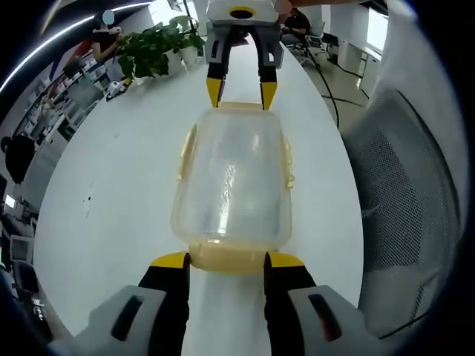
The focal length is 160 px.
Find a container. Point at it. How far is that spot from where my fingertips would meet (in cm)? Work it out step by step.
Where the fingertips would meet: pixel (231, 240), depth ~ 12.4 cm
Container: pixel (231, 214), depth ~ 16.2 cm
Forward = object depth - fingertip depth = 16.2 - 12.4 = 3.8 cm
Right of the fingertips ~ 0.0 cm
Down from the fingertips ~ -1.4 cm
Total distance = sqrt(forward**2 + right**2 + down**2) = sqrt(3.8**2 + 0.0**2 + (-1.4)**2) = 4.0 cm
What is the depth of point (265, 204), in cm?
16.6
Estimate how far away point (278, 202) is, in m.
0.167
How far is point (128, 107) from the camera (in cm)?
47.1
